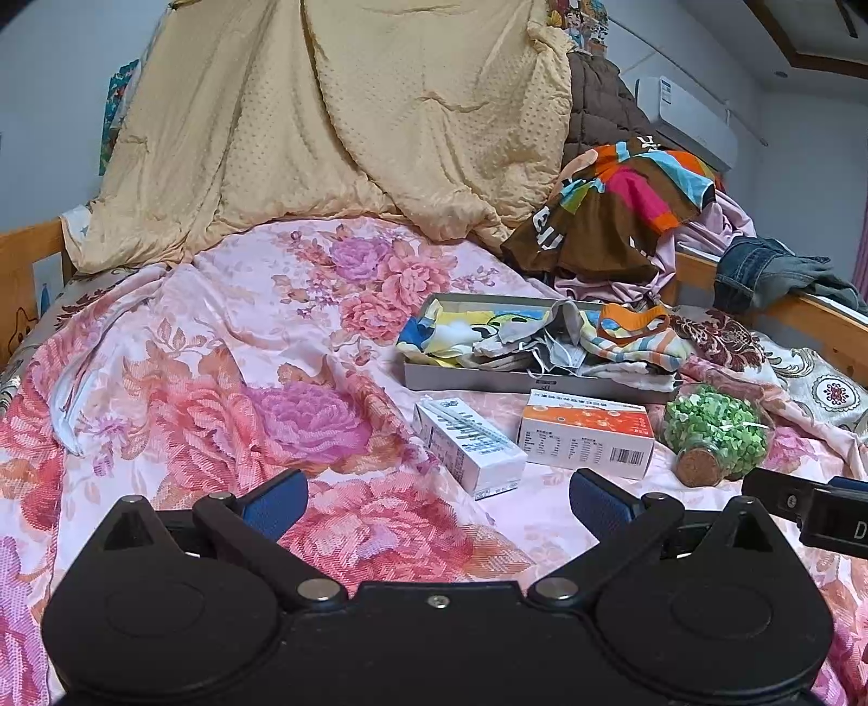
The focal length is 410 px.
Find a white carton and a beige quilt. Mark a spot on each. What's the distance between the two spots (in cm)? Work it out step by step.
White carton: pixel (467, 446), depth ~ 33.2 cm
Beige quilt: pixel (326, 125), depth ~ 84.2 cm
Difference across the image ~ 73.9 cm
Depth difference = 84.2 - 33.2 = 51.0 cm
Distance = sqrt(difference across the image**2 + depth difference**2) = sqrt(73.9**2 + 51.0**2) = 89.8 cm
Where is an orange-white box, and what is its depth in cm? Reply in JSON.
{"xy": [589, 435], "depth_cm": 34.7}
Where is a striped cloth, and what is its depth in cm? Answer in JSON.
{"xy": [646, 342], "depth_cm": 41.0}
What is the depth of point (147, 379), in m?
0.24
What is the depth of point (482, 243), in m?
0.86
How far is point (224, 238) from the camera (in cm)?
67.1
